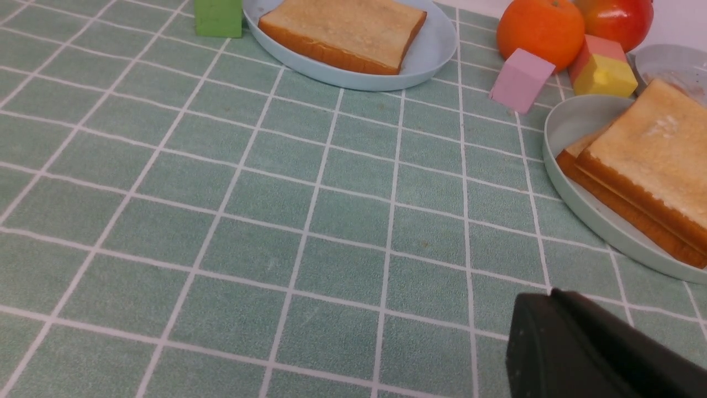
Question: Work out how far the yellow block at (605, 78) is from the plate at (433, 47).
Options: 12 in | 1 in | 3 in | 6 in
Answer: 6 in

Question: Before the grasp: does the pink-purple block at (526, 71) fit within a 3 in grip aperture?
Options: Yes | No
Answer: Yes

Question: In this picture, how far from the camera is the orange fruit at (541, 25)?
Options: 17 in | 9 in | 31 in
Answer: 17 in

